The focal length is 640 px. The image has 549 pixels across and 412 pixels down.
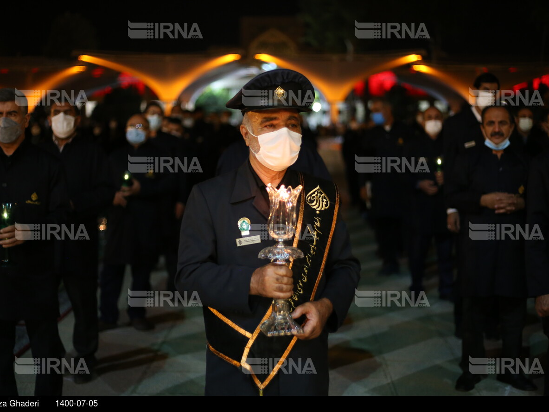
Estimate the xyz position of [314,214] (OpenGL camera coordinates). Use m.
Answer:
(0.18, -0.04, -2.89)

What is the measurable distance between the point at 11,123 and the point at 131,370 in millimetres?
2663

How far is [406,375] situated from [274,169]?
339 cm

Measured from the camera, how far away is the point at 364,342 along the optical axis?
6.59 metres

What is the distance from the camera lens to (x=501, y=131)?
5.24 metres

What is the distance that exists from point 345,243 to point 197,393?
2.81 metres

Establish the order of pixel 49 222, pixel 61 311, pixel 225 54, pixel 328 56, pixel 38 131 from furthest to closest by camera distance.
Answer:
1. pixel 328 56
2. pixel 225 54
3. pixel 38 131
4. pixel 61 311
5. pixel 49 222

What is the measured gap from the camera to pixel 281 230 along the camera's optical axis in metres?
2.54

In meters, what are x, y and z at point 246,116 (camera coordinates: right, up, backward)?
(-0.13, 0.41, -2.91)

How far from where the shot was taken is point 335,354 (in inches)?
245

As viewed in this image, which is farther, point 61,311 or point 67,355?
point 61,311

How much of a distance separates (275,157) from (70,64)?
62.3 feet

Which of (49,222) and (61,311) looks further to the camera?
(61,311)

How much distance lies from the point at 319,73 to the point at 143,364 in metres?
31.5

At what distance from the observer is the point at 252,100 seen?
2.79m

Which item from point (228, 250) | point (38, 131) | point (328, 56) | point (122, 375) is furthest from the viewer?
point (328, 56)

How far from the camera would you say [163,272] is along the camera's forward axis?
32.5ft

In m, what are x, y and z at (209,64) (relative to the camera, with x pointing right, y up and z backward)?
(-3.06, 6.70, -30.27)

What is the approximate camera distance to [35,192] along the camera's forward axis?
4.13 meters

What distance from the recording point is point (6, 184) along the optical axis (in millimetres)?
4040

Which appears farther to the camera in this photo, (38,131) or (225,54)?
(225,54)

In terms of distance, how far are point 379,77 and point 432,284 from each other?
145ft

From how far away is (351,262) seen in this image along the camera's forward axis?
2974 mm
